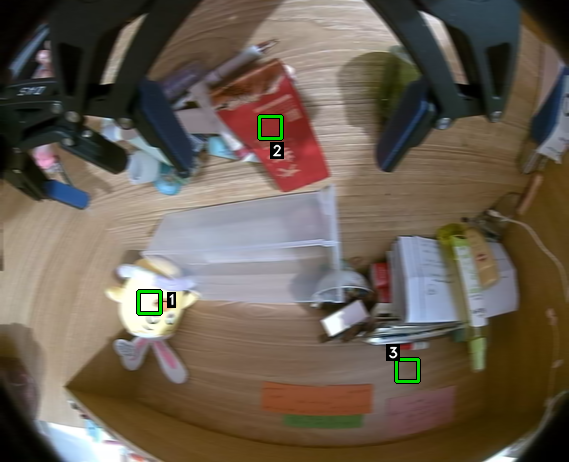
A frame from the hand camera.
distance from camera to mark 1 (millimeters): 340
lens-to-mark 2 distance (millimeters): 151
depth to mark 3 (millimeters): 295
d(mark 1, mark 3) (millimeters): 499
